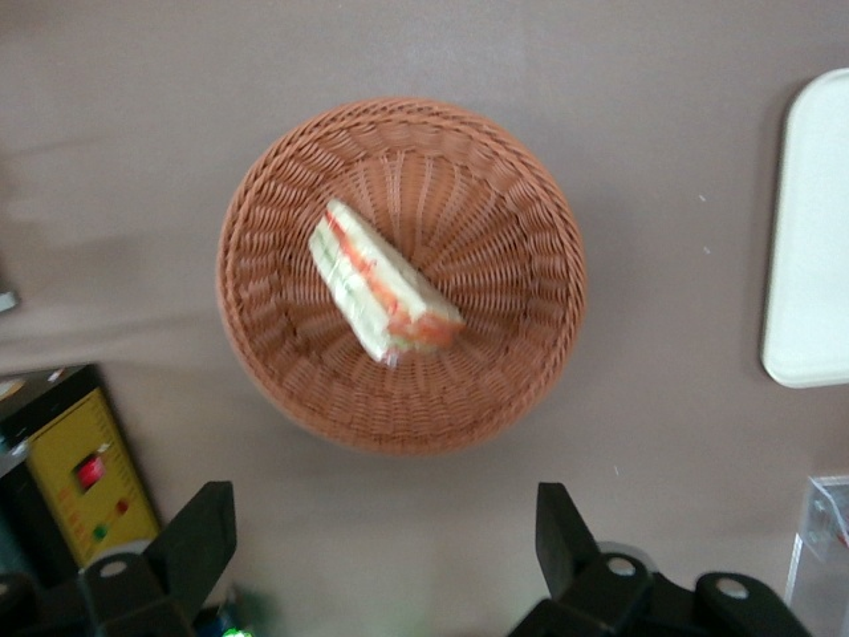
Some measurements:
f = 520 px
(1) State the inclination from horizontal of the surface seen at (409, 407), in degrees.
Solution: 57
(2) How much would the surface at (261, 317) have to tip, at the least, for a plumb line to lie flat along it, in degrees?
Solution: 32
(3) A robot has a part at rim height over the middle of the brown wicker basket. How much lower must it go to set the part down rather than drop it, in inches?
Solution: 1.8
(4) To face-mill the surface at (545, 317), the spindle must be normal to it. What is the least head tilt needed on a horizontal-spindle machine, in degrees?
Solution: 29
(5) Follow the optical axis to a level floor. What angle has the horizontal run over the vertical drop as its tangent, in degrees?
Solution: 20
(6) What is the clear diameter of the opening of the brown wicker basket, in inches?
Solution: 10.8
